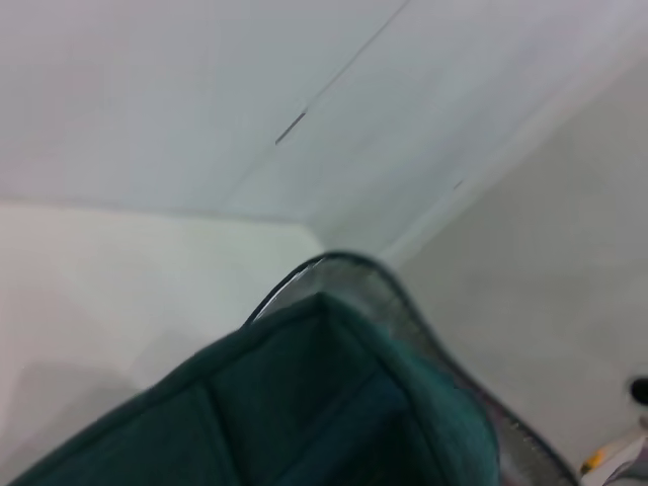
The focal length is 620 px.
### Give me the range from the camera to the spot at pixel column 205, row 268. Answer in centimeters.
57.3

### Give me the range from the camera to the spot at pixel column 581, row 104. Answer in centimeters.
130.6

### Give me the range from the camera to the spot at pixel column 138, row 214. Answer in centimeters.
54.9

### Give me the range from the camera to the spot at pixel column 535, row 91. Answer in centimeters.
100.2

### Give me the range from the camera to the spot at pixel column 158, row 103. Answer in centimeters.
44.5

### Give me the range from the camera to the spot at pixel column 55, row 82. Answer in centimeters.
36.8

